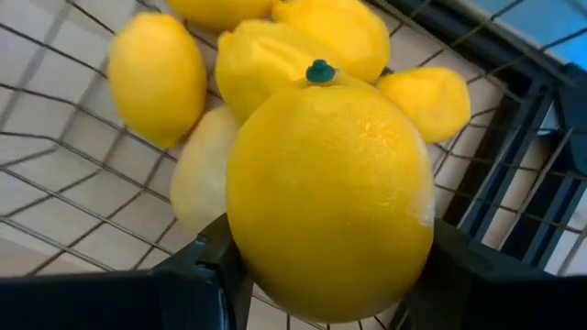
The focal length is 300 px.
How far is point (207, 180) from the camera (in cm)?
14.6
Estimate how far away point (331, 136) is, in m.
0.065
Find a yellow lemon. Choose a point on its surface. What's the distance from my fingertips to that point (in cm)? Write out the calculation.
Where the fingertips would meet: at (322, 215), depth ≈ 10.9 cm
Yellow lemon: at (331, 200), depth ≈ 6.5 cm
Forward = object depth - fingertip depth = 6.5 - 10.9 = -4.4 cm
Right of the fingertips ≈ -0.2 cm
Down from the fingertips ≈ -1.1 cm
Total distance = sqrt(forward^2 + right^2 + down^2) = sqrt((-4.4)^2 + (-0.2)^2 + (-1.1)^2) = 4.5 cm
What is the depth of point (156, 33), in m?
0.149
